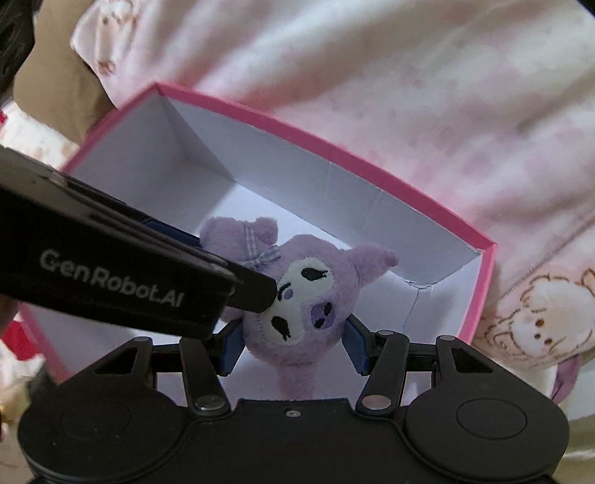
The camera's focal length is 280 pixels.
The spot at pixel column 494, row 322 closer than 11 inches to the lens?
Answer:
Yes
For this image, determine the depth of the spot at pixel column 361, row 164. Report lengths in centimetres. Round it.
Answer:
About 16 centimetres
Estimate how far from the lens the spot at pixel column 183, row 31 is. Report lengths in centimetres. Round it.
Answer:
About 16 centimetres
